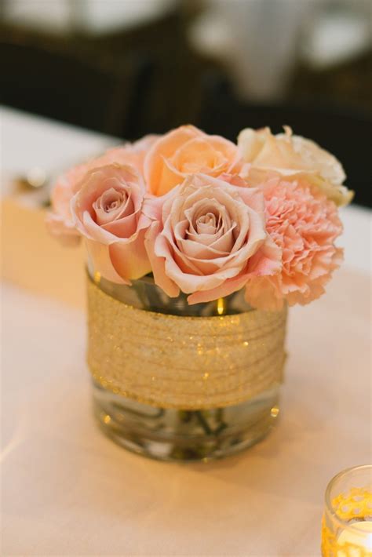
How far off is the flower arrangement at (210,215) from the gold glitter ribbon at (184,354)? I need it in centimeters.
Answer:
Roughly 9.8 cm
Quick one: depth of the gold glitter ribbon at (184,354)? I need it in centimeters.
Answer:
Roughly 75.3 cm
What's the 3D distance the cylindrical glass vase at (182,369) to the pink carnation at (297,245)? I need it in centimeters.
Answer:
Roughly 11.0 cm
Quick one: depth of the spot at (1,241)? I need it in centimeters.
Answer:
Roughly 103.1 cm
